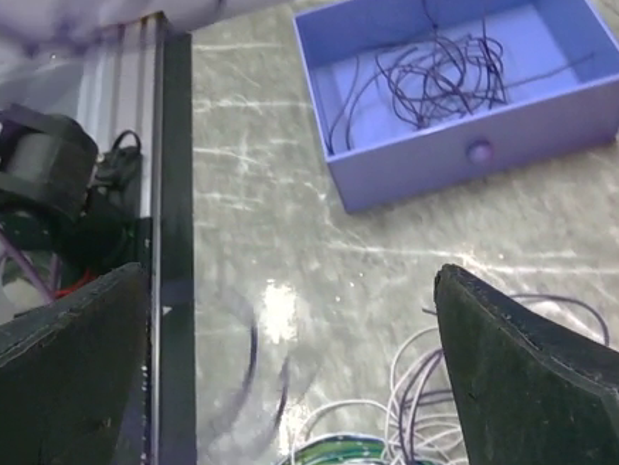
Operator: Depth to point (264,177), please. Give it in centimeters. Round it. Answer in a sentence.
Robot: The camera sees point (264,177) at a depth of 50cm.
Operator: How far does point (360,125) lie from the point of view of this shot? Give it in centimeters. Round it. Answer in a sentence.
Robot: The photo places point (360,125) at a depth of 50cm.
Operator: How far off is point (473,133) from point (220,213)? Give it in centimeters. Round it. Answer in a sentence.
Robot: The segment joining point (220,213) and point (473,133) has a length of 23cm.
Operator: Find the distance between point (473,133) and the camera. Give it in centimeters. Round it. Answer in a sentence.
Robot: The distance from the camera to point (473,133) is 40cm.
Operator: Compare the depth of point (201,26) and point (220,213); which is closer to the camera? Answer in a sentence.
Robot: For point (201,26) versus point (220,213), closer to the camera is point (220,213).
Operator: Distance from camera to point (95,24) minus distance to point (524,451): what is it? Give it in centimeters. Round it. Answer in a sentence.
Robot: Relative to point (524,451), point (95,24) is further back by 55cm.
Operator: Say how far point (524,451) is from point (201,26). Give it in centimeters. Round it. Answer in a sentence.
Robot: The real-world distance between point (524,451) and point (201,26) is approximately 66cm.
